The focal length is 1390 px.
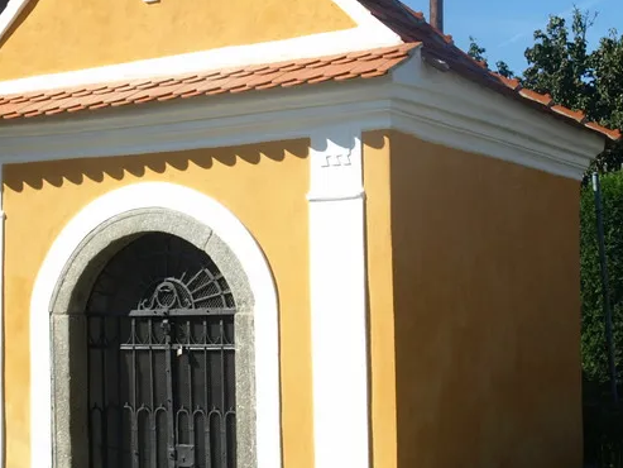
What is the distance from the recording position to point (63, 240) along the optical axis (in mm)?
9732

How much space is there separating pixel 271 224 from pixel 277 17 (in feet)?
4.48

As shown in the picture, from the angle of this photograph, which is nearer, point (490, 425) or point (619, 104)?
point (490, 425)

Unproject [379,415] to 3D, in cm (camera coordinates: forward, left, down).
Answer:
(843, -41, 108)

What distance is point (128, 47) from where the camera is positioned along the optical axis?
381 inches

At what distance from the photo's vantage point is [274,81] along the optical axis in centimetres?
847

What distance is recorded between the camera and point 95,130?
9504 millimetres

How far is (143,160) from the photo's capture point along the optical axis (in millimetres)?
9432

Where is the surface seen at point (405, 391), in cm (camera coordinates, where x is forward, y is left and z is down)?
(848, -56, 94)

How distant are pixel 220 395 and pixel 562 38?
72.1 feet

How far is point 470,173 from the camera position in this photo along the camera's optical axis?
9561 millimetres

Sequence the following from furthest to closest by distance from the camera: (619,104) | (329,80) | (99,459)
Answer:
(619,104), (99,459), (329,80)

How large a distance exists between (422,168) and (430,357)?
3.89 feet

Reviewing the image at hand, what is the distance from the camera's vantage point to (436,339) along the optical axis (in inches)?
351

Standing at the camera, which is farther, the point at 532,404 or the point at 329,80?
the point at 532,404

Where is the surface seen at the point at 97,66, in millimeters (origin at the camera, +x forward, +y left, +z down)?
(9803, 1525, -1195)

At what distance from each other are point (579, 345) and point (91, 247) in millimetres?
4153

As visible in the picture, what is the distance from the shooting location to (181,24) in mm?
9460

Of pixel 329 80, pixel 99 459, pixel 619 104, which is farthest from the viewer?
pixel 619 104

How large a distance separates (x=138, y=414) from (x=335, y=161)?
2.40 metres

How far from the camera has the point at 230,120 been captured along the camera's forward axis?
8965mm

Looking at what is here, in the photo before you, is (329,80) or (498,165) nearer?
(329,80)

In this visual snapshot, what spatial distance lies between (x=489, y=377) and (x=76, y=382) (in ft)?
9.39
